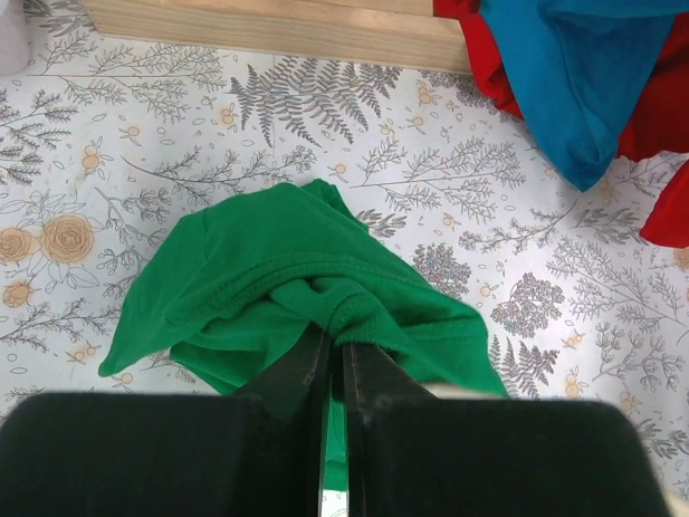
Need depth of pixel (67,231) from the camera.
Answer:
34.5 centimetres or so.
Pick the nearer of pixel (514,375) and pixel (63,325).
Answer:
Going with pixel (63,325).
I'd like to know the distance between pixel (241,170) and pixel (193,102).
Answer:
It comes to 7.3 centimetres.
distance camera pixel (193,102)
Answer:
Depth: 37.5 centimetres.
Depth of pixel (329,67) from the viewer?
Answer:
Roughly 39.9 centimetres.
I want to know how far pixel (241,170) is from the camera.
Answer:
About 37.4 centimetres.
